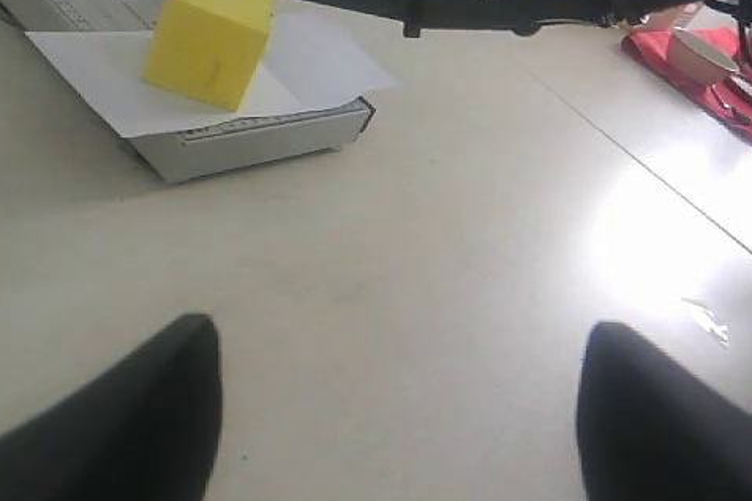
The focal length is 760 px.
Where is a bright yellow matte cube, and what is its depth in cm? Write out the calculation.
Position in the image: (214, 29)
Edge pixels: (160, 19), (261, 55)
Apparent size = sqrt((261 - 160)^2 + (55 - 19)^2) = 107 px
Physical size: about 6.1 cm
Distance = focal length * physical size / apparent size = 760 * 6.1 / 107 = 43.3 cm
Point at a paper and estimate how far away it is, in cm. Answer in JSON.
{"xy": [312, 71], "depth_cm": 56.9}
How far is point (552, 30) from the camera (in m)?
1.112
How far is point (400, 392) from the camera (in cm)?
42.2
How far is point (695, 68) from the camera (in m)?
1.218
